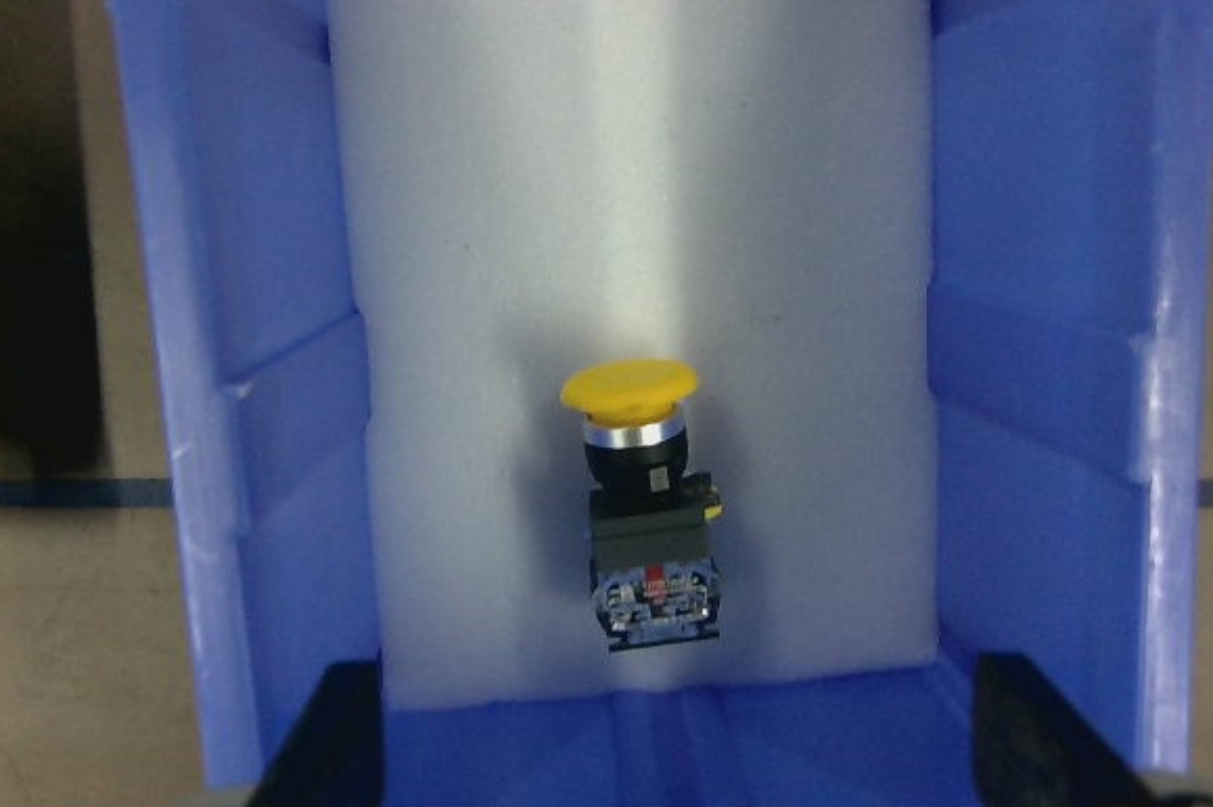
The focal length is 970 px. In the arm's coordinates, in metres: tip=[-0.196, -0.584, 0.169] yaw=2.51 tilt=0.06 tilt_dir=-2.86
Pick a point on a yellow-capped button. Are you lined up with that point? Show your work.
Yellow-capped button: pixel (638, 500)
Where the gripper would land: (632, 518)
Error right in the picture ≈ 0.002 m
Error up in the picture ≈ 0.004 m
Picture right, in the arm's axes = (cos(yaw), sin(yaw)) = (cos(2.51), sin(2.51)) = (-0.807, 0.590)
Picture up, in the arm's axes = (-sin(yaw), cos(yaw)) = (-0.590, -0.807)
Move = error right × picture right + error up × picture up = 0.002 × (-0.807, 0.590) + 0.004 × (-0.590, -0.807) = (-0.004, -0.002) m
New position = tip + move = (-0.196, -0.584) + (-0.004, -0.002) = (-0.200, -0.586) m
Length of the move = √((-0.004)² + (-0.002)²) = 0.004 m
Lined up (within 0.02 m)? 0.004 < 0.02, so yes
